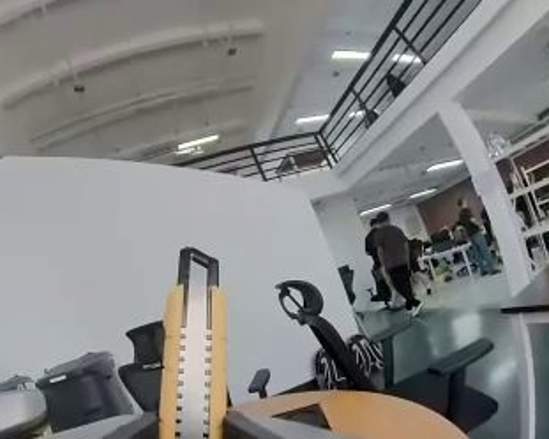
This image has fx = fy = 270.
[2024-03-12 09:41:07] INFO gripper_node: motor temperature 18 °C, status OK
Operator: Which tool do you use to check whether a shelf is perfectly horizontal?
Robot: A spirit level
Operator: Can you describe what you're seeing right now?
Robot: I see a tilted view of a large indoor workspace with a white partition, black office chairs, a wooden tabletop and a few people in the background.
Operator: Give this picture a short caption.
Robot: A robot's-eye view of a busy workspace beneath a railed upper floor.
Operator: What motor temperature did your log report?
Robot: 18 °C
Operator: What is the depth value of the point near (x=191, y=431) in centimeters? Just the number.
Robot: 8
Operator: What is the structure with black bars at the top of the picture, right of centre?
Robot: A railing on an upper level
